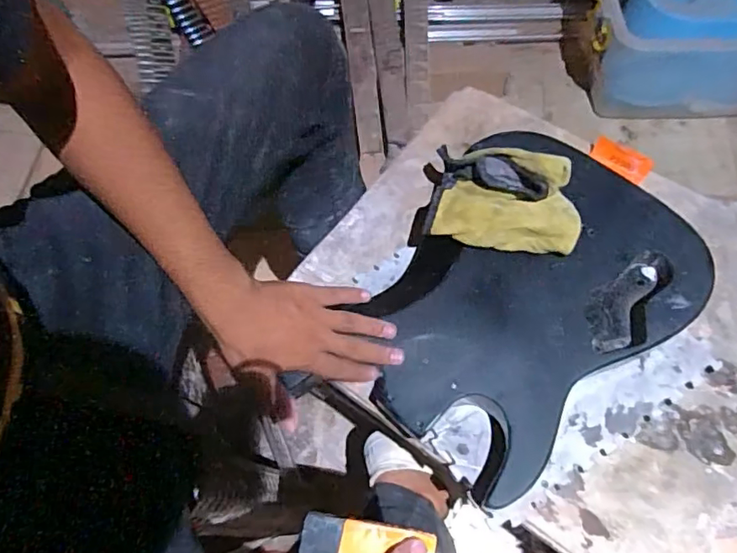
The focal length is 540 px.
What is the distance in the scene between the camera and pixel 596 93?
118.0cm

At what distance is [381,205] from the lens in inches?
26.93

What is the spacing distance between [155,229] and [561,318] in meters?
0.393

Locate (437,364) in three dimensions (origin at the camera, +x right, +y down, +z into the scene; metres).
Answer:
(0.069, 0.088, 0.546)

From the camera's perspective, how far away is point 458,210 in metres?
0.568

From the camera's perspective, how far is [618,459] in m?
0.548

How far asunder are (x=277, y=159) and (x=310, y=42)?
116 millimetres

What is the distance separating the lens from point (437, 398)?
0.538 m

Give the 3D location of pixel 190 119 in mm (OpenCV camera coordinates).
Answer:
(-163, -143, 496)

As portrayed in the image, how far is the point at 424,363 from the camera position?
546 millimetres

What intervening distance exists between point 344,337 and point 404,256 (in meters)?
0.158

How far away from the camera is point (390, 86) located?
1.178 meters

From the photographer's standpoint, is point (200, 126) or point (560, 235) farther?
point (560, 235)

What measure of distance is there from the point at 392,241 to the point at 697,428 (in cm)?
38.1

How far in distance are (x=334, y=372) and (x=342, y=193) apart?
0.237 metres

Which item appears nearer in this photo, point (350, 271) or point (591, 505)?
point (591, 505)

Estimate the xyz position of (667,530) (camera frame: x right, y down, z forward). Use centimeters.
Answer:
(28.9, 24.5, 52.3)

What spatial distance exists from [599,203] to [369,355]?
30.4 cm

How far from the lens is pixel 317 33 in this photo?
1.707 feet

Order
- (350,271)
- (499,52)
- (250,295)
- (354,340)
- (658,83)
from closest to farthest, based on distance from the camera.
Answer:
(250,295) < (354,340) < (350,271) < (658,83) < (499,52)

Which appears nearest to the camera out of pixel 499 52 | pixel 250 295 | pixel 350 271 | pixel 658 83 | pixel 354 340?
pixel 250 295

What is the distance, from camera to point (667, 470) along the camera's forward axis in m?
0.546

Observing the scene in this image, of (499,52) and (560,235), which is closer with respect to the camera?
(560,235)
